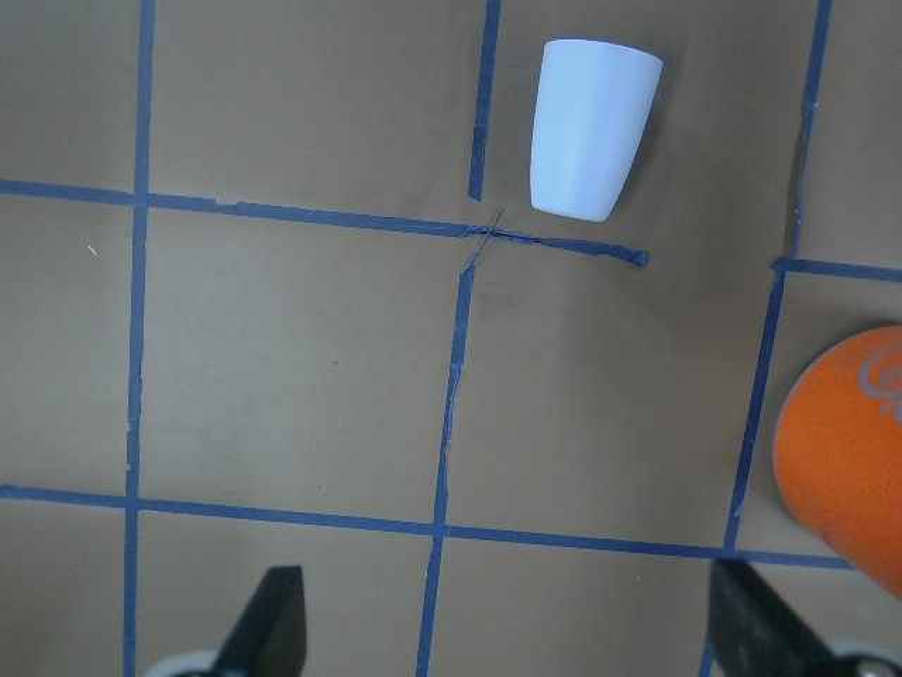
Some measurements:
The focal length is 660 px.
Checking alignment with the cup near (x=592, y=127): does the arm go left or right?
Right
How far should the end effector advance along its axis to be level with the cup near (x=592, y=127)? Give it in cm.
27.4 centimetres
